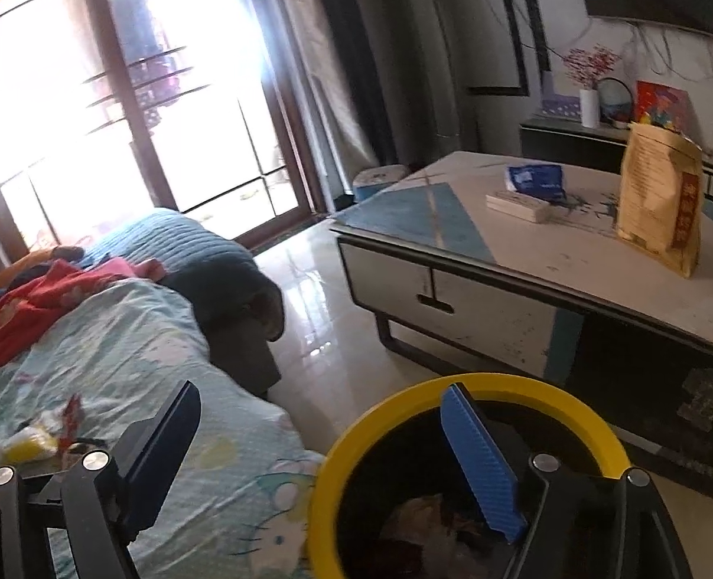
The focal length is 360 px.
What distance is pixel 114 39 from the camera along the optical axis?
112.6 cm

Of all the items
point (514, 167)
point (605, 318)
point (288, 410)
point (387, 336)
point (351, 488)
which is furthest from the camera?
point (387, 336)

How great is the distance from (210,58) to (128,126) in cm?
58.4

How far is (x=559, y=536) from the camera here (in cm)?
4.8

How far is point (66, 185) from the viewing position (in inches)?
49.87

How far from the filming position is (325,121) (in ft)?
5.948

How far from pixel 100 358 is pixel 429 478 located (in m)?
0.446

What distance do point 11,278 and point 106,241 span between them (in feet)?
1.509

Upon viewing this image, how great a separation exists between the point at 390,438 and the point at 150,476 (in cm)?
28.2

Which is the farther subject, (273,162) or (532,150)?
(273,162)

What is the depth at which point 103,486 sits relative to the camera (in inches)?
2.27

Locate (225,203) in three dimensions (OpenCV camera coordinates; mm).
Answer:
(-732, -491, 1910)

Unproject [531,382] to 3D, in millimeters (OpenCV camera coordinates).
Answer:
(174, 89, 319)

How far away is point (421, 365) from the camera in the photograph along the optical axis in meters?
1.061

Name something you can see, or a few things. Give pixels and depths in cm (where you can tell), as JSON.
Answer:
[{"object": "blue pack", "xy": [536, 180], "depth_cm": 81.7}, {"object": "yellow paper bag", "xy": [660, 195]}, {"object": "red blanket", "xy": [5, 319]}, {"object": "low coffee table", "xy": [530, 272], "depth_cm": 60.5}, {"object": "bin", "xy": [465, 520], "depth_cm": 35.2}]

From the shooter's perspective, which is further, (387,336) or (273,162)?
(273,162)

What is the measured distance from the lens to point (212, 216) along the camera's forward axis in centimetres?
188.4

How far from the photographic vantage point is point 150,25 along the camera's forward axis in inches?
49.32
